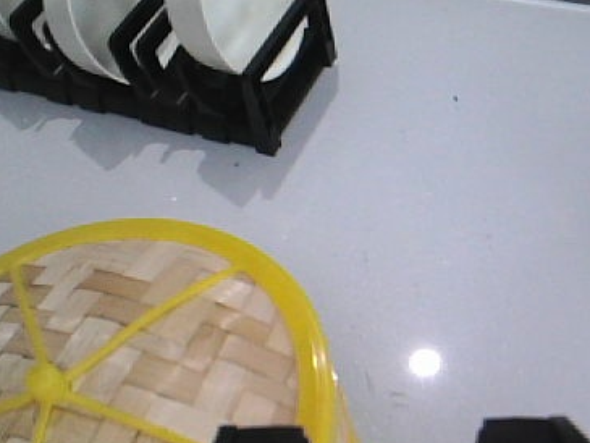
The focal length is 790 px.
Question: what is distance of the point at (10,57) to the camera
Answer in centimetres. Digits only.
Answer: 72.1

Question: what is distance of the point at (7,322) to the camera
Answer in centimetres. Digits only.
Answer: 37.8

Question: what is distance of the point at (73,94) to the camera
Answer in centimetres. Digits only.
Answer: 69.4

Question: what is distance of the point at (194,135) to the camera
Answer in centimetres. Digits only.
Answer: 65.9

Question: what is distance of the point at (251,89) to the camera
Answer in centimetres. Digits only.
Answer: 58.1

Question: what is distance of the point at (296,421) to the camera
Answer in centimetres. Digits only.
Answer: 32.8

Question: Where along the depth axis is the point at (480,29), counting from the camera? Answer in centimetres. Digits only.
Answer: 67.8

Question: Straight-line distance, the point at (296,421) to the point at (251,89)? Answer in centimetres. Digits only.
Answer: 31.0

